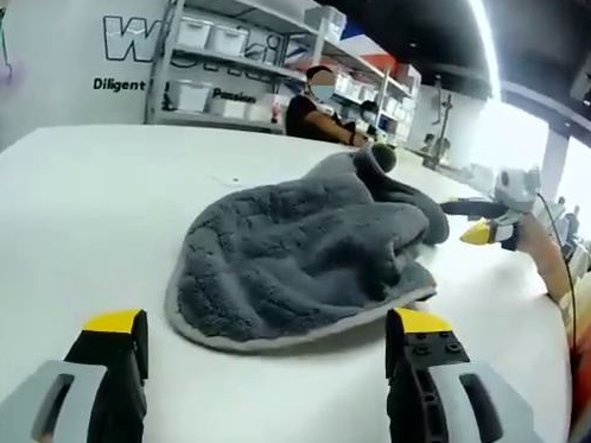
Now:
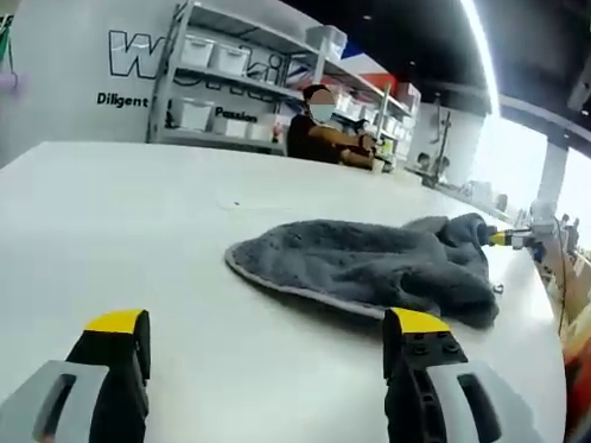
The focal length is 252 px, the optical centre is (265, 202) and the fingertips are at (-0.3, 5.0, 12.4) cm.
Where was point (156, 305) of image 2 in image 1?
[151, 293]
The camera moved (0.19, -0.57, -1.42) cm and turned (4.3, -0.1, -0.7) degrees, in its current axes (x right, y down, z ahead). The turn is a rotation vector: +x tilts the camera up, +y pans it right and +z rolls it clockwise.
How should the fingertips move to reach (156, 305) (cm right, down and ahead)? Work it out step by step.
In image 1: (151, 293)
Lens distortion: too large to triangulate
Depth ≈ 17.0 cm
Right of the camera ≈ -8.5 cm
Down from the camera ≈ 7.9 cm
Offset = (right, down, depth) - fingertips = (-8.5, 7.9, 17.0) - (-0.3, 5.0, 12.4) = (-8.2, 2.9, 4.6) cm
Between the fingers? no
